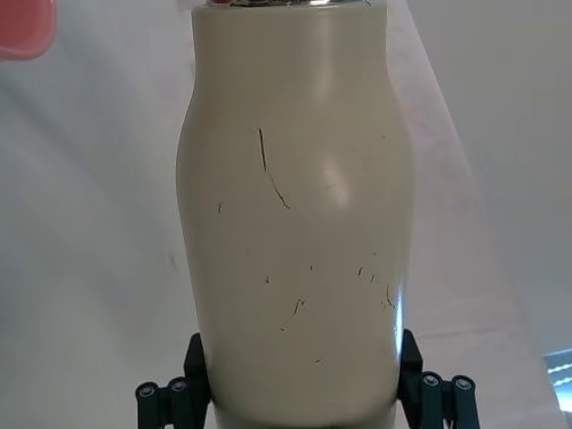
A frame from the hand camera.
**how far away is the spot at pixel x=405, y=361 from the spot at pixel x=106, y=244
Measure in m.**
0.205 m.

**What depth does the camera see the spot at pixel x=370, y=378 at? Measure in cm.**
14.2 cm.

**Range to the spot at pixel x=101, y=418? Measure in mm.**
233 mm.

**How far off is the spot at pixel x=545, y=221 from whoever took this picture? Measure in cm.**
68.3 cm.

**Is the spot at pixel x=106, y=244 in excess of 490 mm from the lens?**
No.

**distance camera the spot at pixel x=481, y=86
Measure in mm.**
673 mm.

